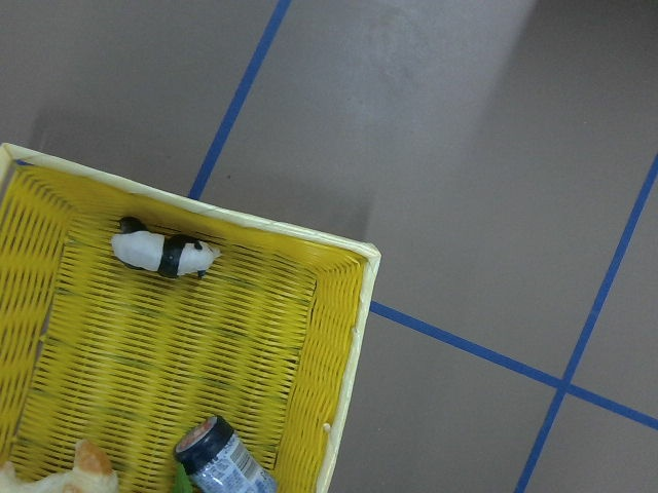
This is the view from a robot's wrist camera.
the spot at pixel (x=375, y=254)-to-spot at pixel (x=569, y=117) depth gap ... 100 millimeters
